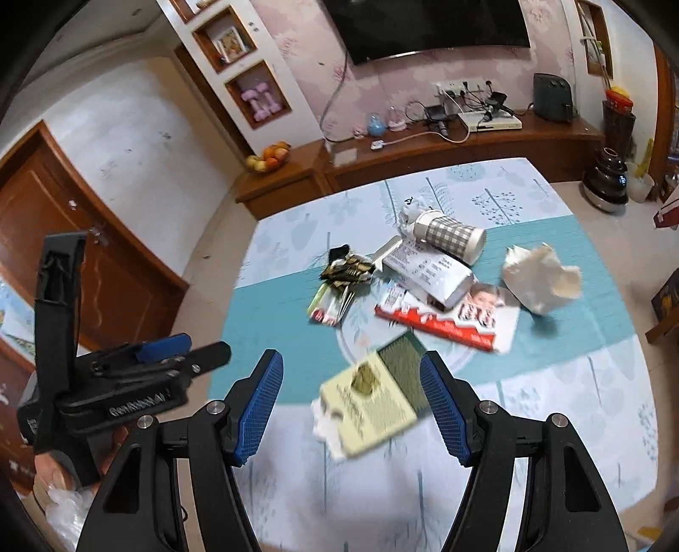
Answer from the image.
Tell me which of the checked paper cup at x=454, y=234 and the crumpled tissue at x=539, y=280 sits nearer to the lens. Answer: The crumpled tissue.
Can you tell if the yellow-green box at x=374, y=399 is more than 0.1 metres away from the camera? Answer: Yes.
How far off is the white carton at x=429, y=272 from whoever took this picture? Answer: Approximately 0.324 metres.
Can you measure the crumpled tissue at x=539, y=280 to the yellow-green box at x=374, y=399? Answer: Approximately 0.227 metres.
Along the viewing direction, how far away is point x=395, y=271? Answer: Approximately 0.354 metres.
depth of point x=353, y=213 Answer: Approximately 0.512 metres.
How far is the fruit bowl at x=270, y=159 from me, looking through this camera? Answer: Approximately 1.279 metres.
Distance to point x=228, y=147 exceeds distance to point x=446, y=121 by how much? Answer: Approximately 1.595 metres.
